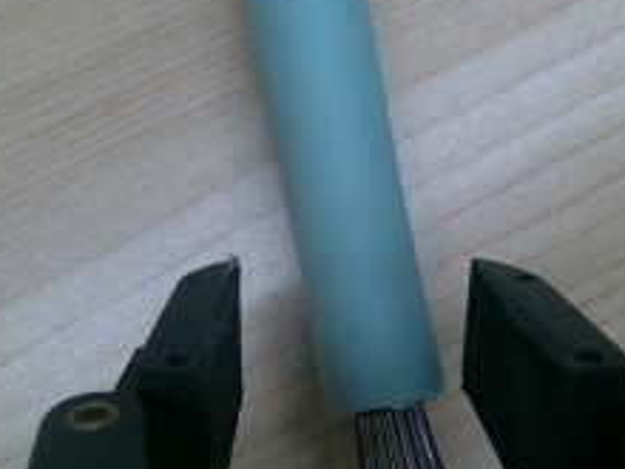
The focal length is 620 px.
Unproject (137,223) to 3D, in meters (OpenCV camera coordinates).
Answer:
(-0.038, -0.002, 0.133)

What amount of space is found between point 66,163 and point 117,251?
0.89 inches

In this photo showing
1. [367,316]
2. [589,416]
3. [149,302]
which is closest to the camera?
[589,416]

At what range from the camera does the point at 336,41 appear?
11.2 cm

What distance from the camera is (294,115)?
0.114m

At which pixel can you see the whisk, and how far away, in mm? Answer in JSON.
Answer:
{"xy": [356, 220], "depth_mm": 108}

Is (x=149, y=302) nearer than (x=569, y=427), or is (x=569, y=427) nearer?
(x=569, y=427)

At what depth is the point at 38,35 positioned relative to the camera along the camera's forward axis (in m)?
0.138

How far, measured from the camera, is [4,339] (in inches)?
5.06

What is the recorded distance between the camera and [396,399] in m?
0.087

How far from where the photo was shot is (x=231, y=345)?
88 millimetres

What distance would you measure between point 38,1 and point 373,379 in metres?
0.112

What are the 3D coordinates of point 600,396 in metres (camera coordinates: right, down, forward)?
(0.033, 0.019, 0.070)

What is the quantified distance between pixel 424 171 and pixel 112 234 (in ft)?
0.226

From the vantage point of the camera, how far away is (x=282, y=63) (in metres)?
0.116

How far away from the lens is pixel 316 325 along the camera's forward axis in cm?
11.2

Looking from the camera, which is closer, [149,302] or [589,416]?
[589,416]

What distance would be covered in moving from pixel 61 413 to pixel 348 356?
0.161 feet
